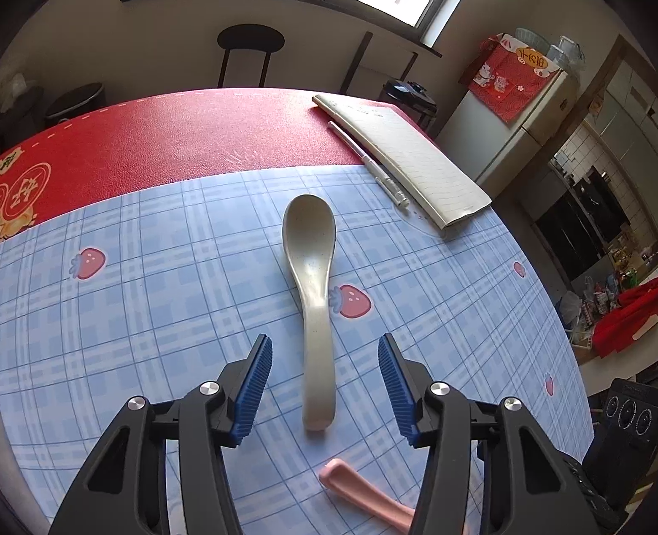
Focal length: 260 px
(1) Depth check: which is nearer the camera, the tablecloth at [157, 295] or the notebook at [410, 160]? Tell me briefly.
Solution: The tablecloth, I think.
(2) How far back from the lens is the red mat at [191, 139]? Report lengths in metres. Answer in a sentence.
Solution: It's roughly 0.206 m from the lens.
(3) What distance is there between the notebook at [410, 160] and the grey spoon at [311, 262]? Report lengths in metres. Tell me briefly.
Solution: About 0.216 m apart.
